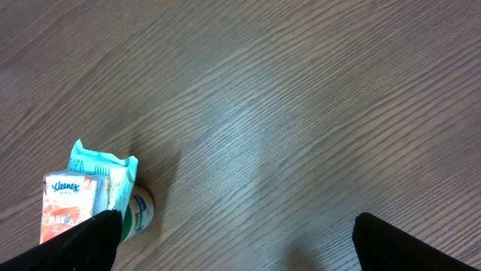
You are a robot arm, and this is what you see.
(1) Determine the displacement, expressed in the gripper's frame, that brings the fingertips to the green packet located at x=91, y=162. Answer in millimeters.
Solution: 154 mm to the left, 60 mm down, 145 mm forward
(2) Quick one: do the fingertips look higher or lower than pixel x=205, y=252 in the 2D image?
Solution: Higher
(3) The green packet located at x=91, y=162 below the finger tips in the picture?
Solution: No
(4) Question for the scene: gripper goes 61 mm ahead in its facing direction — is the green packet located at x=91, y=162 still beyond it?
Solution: Yes
